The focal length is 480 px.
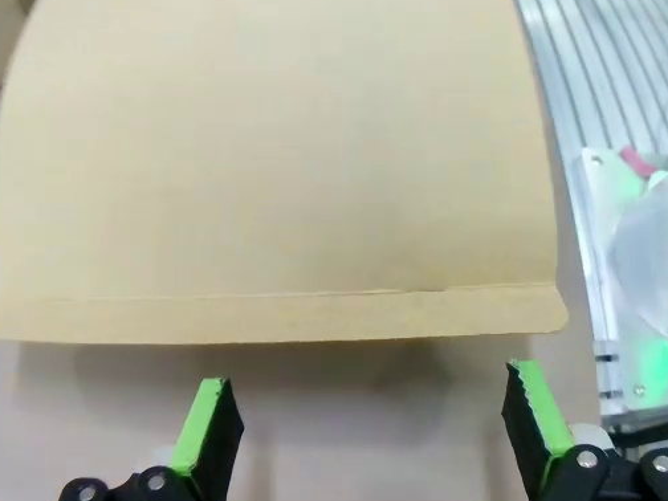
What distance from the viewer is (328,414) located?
0.189 metres

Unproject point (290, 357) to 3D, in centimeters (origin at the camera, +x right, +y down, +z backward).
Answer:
(-1.8, 4.5, -20.0)

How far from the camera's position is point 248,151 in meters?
0.172

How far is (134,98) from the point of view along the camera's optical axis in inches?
7.16

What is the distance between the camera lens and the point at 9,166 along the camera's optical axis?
18.0cm

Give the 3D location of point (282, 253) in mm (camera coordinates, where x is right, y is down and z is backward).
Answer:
(-17, 1, -161)

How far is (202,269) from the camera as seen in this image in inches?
6.36

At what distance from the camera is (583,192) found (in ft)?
1.298

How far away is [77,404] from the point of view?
0.192 meters

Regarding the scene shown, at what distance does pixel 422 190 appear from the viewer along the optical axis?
16.5cm

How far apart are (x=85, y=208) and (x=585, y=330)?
21.9 centimetres

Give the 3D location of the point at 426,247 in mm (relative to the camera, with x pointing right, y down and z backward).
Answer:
(31, -1, -159)

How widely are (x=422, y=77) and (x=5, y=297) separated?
0.191m

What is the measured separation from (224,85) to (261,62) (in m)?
0.017

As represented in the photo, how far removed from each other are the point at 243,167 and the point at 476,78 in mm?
97

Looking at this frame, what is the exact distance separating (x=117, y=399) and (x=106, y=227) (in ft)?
0.261

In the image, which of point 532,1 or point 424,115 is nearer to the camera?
point 424,115

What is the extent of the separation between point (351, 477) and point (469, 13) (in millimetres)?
200

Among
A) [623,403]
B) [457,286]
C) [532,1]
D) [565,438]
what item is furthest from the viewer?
[532,1]

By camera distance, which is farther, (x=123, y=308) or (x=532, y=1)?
(x=532, y=1)

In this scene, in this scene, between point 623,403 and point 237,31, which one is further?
point 623,403

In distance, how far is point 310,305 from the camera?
0.157 metres

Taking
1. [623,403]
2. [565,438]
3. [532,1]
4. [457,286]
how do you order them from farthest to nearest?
[532,1], [623,403], [457,286], [565,438]
